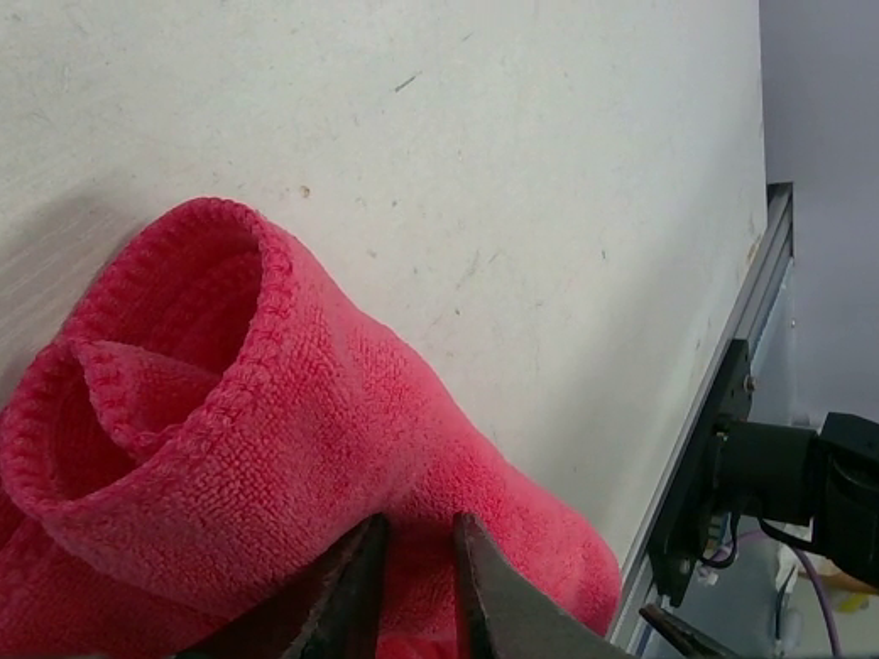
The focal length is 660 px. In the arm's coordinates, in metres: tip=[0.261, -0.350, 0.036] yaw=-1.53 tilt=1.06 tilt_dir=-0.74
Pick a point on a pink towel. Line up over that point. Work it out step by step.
Pink towel: at (215, 414)
Where the gripper would land: (417, 519)
Gap right in the image: about -0.058 m
Gap up in the image: about 0.033 m
Image right, in the arm's axes = (cos(yaw), sin(yaw)) = (cos(-1.53), sin(-1.53)) = (0.041, -0.999)
Image up, in the arm's axes = (-sin(yaw), cos(yaw)) = (0.999, 0.041)
Move = gap right * image right + gap up * image up = -0.058 * (0.041, -0.999) + 0.033 * (0.999, 0.041) = (0.031, 0.059) m
Target = tip + move = (0.261, -0.350) + (0.031, 0.059) = (0.292, -0.291) m
Length of the move = sqrt(0.031^2 + 0.059^2) = 0.067 m
Lined up before the move (within 0.02 m)? 0.067 >= 0.02, so no
